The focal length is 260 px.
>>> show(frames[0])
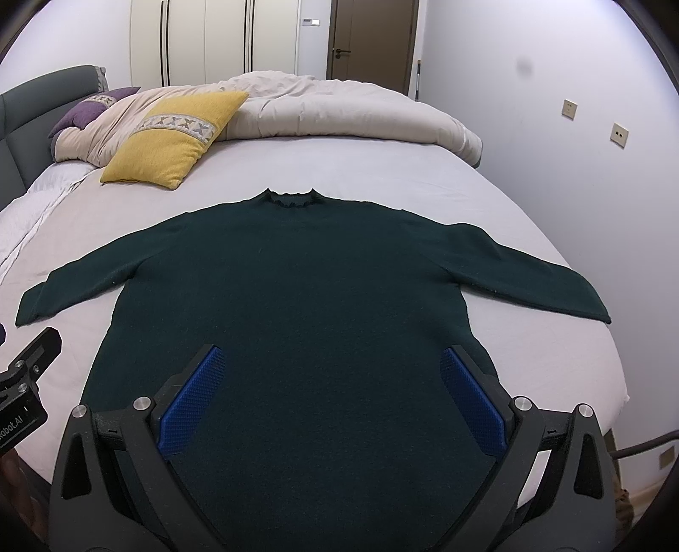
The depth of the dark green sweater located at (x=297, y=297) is three hundred thirty-four millimetres.
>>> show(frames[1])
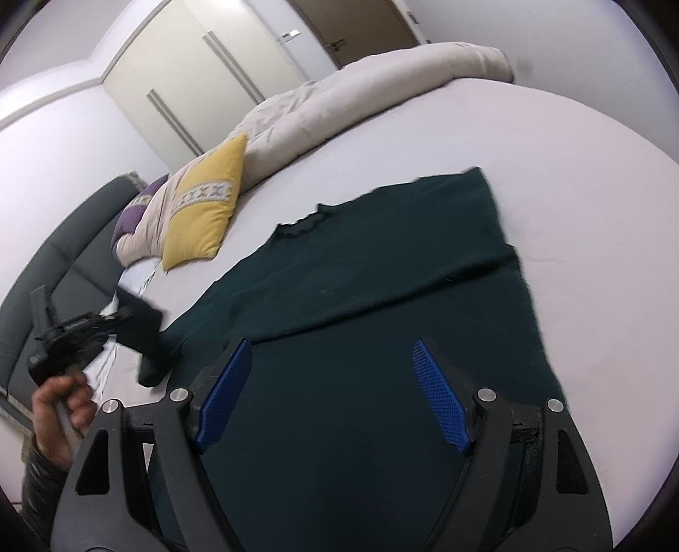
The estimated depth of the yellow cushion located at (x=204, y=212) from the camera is seven hundred six millimetres.
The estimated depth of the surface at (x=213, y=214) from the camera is seven hundred two millimetres.
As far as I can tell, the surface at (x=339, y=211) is four hundred twenty millimetres from the camera.
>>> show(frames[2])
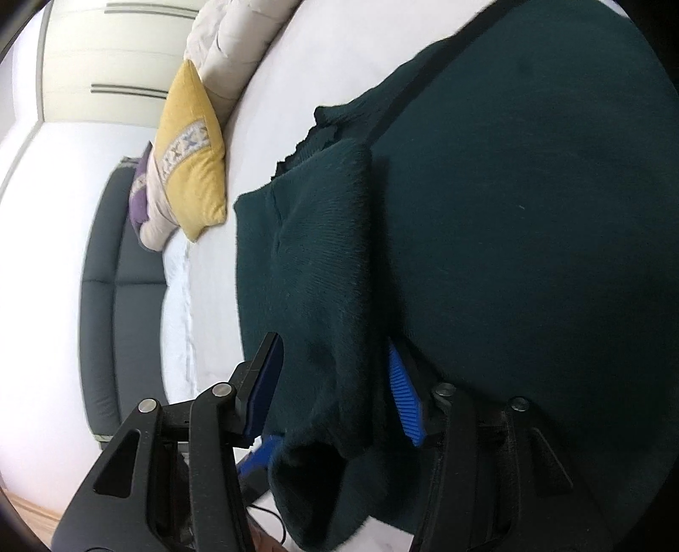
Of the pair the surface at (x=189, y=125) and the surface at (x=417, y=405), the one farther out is the surface at (x=189, y=125).
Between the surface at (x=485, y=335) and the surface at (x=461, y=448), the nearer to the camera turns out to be the surface at (x=461, y=448).
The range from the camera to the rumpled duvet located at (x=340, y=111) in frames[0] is eight hundred sixty-five millimetres.
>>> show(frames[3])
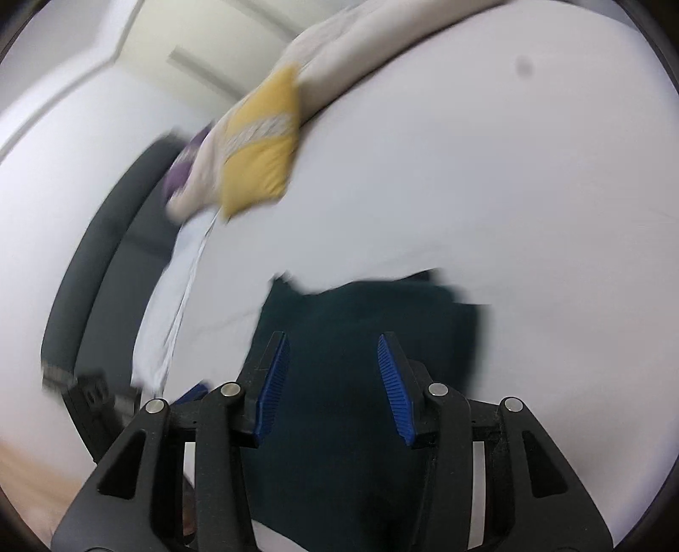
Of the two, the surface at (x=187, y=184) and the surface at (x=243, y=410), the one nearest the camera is the surface at (x=243, y=410).
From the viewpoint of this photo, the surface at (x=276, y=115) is five hundred thirty-five millimetres away.
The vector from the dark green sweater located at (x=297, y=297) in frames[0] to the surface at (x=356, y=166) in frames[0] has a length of five hundred fifteen millimetres.
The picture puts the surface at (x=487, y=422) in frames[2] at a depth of sixty-six millimetres.
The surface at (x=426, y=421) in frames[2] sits sixty-nine millimetres from the camera.
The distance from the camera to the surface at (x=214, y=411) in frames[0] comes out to two hundred twenty-two millimetres.
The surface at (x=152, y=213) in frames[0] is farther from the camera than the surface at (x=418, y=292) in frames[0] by one hundred fifty-seven millimetres.
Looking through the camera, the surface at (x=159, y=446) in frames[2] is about forty-nine millimetres away.
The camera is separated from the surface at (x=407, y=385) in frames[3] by seventy-nine millimetres.
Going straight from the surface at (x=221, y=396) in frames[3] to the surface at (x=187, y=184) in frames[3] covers one thousand eighty-eight millimetres.
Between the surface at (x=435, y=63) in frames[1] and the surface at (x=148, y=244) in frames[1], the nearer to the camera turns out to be the surface at (x=435, y=63) in frames[1].
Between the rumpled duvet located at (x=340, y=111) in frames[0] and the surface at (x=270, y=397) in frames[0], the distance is nine hundred ninety-two millimetres.
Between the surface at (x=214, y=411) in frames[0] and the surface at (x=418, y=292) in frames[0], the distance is two hundred ninety-three millimetres.
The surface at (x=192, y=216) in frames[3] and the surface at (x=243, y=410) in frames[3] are one thousand one hundred fifty-nine millimetres apart.
